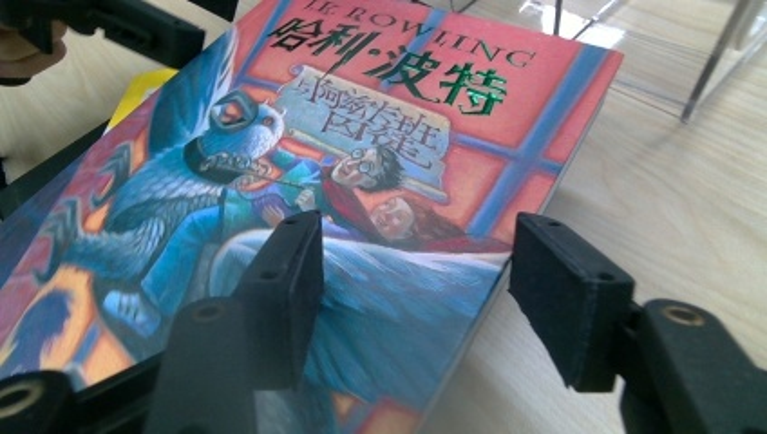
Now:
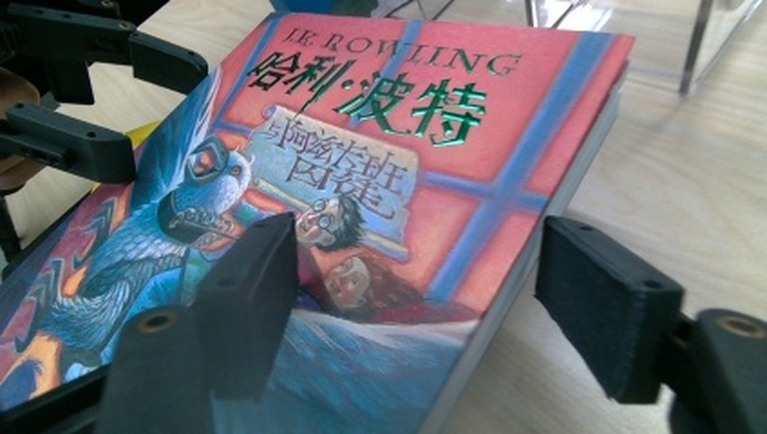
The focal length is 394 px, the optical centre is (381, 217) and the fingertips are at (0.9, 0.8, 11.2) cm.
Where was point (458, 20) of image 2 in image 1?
[481, 16]
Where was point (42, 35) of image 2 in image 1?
out of view
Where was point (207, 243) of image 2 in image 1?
[244, 184]
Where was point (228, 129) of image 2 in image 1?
[254, 84]
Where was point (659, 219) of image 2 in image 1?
[646, 226]
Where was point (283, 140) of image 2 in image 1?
[314, 96]
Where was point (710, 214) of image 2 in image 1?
[691, 227]
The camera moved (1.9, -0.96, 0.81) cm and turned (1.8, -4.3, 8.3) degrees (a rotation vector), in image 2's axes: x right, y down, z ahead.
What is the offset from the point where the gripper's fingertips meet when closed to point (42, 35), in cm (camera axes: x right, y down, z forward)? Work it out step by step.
Same point in image 1: out of view, so can't triangulate
Depth ≈ 18.1 cm
Right of the camera ≈ -15.7 cm
Down from the camera ≈ -8.5 cm
From the fingertips = (right, down, depth) − fingertips = (-15.7, -8.5, 18.1) − (0.9, 0.8, 11.2) = (-16.6, -9.3, 6.9) cm
Is that point where the fingertips would close? no
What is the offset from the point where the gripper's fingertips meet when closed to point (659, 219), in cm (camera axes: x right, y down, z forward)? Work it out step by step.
Same point in image 1: (646, 226)
Lens distortion: small
With the camera's turn undone = (646, 226) rotated by (-1.8, 4.3, -8.3) degrees = (690, 196)
Disparity in x = 690 − 659 = 31 px
Pixels from centre = 690 − 381 = 309 px
Depth = (focal length × move right − pixels from centre × move ahead) ÷ disparity = (394 × 1.9 − 309 × 0.81) ÷ 31 = (748.6 − 250.29) ÷ 31 = 498.31 ÷ 31 = 16.1 cm
Right of the camera = (x − centre x) × depth ÷ focal length = (659 − 381) × 16.1 ÷ 394 = 11.4 cm
Down from the camera = (y − centre y) × depth ÷ focal length = (219 − 217) × 16.1 ÷ 394 = 0.1 cm
From the fingertips = (right, down, depth) − fingertips = (11.4, 0.1, 16.1) − (0.9, 0.8, 11.2) = (10.5, -0.7, 4.9) cm
Is that point where the fingertips would close? no
